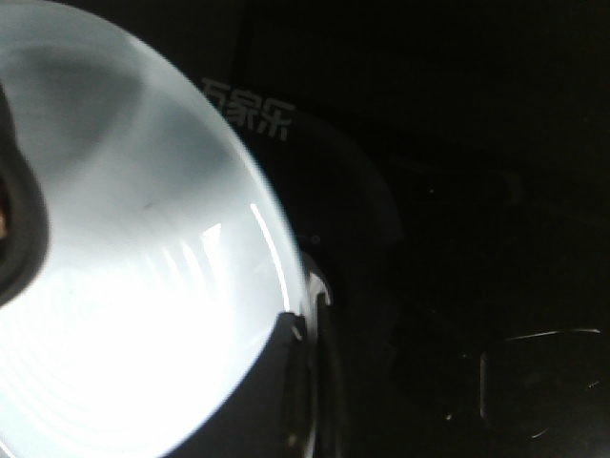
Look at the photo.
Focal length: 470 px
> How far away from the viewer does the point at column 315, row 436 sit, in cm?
~9.7cm
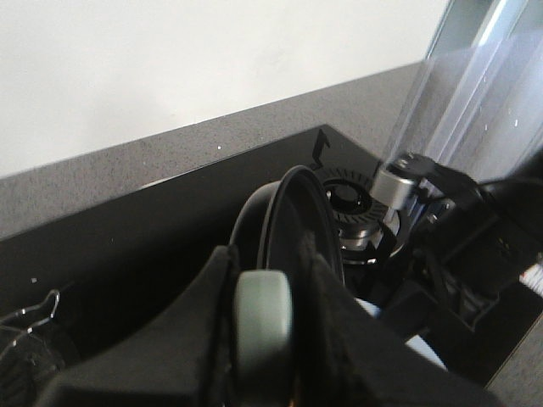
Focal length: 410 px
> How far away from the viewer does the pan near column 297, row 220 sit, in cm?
~22.9cm
